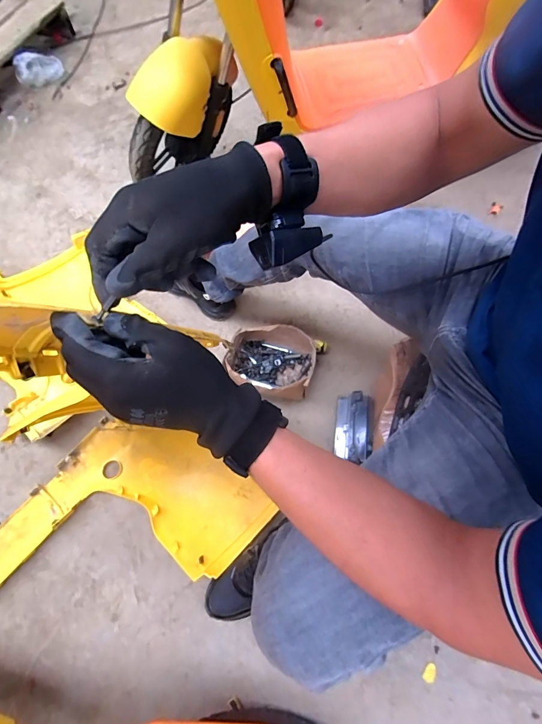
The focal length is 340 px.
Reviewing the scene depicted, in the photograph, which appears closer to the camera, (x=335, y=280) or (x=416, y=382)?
(x=335, y=280)

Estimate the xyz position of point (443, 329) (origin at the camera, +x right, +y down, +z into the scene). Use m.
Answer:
(0.222, -0.042, 0.439)

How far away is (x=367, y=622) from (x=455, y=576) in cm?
9.3

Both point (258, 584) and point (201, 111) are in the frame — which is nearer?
point (258, 584)

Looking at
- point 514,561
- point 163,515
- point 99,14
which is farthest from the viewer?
point 99,14

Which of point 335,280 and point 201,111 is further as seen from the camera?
point 201,111

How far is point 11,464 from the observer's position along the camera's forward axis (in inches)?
31.70

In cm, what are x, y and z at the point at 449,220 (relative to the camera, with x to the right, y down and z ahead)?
(27.3, -21.6, 52.4)

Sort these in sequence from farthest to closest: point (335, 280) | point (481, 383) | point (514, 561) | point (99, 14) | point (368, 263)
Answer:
1. point (99, 14)
2. point (335, 280)
3. point (368, 263)
4. point (481, 383)
5. point (514, 561)

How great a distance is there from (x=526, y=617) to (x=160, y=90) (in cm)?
103.8

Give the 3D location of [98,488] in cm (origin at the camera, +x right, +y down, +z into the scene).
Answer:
(-38.4, 28.1, 76.3)

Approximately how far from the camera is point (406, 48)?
37.07 inches

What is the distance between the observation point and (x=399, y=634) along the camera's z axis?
277mm

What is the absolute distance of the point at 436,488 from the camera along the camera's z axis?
0.331 metres

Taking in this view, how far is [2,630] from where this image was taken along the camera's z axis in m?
0.667

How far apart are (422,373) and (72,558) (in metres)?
0.815

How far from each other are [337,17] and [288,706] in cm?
239.9

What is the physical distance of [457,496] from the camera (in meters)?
0.325

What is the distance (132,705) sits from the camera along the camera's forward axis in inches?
24.21

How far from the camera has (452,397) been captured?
1.427 ft

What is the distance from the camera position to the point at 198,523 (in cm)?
73.1

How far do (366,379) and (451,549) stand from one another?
2.176 ft

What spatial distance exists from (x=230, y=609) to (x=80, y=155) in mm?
1478
